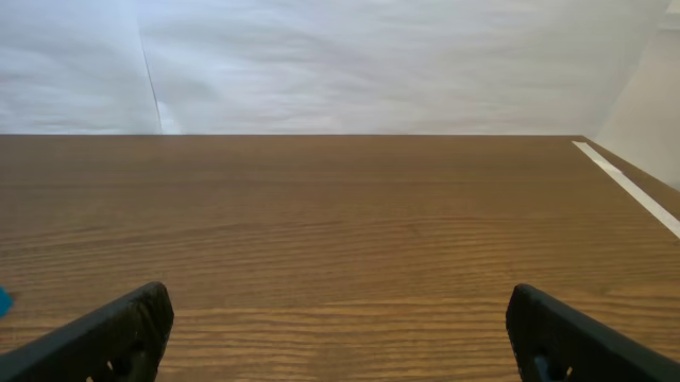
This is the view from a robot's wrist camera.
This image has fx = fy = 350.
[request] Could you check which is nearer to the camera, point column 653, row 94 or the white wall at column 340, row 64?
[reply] the white wall at column 340, row 64
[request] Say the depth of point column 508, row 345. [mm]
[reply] 287 millimeters
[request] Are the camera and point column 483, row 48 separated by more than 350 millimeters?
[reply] yes
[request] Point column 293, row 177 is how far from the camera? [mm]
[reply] 506 millimeters
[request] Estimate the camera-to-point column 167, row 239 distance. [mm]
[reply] 382 millimeters
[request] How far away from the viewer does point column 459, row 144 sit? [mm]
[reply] 632 millimeters
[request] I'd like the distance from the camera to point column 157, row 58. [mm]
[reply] 546 millimeters
